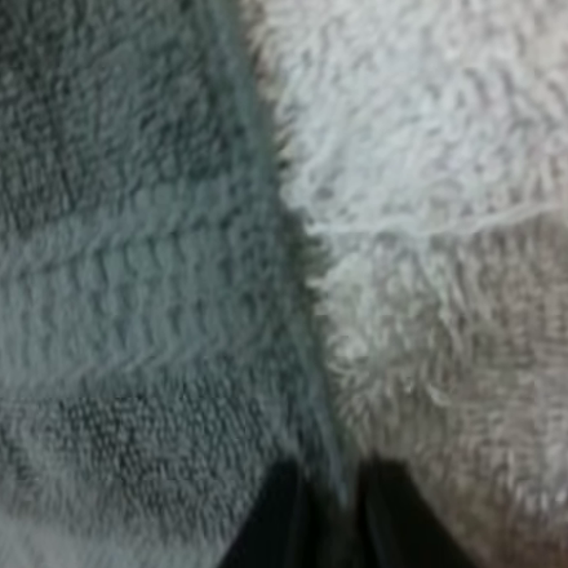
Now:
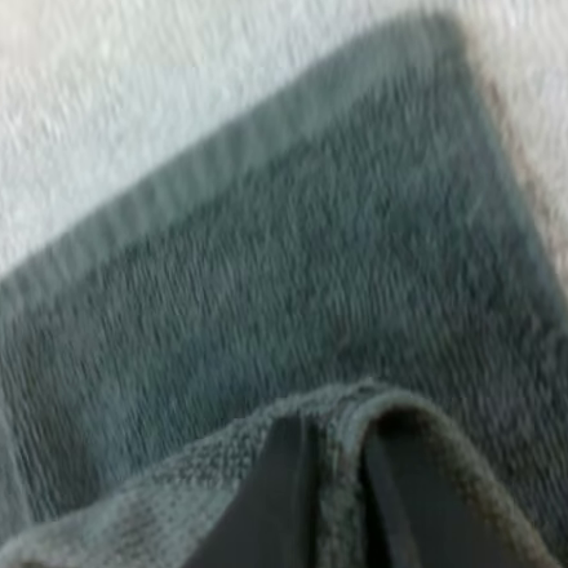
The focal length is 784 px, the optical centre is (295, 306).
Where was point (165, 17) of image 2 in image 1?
out of view
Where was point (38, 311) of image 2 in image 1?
out of view
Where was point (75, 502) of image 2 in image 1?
out of view
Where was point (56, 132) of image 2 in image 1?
out of view
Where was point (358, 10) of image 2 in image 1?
out of view
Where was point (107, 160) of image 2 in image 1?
out of view
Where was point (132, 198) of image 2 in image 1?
out of view
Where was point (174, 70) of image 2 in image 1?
out of view
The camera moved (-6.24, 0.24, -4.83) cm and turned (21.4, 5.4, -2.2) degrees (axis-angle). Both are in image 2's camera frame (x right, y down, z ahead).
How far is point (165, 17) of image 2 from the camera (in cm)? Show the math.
In image 1: out of view, so can't triangulate
Depth ≈ 19.5 cm
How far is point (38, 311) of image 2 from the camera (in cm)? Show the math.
In image 1: out of view, so can't triangulate
Depth ≈ 17.9 cm
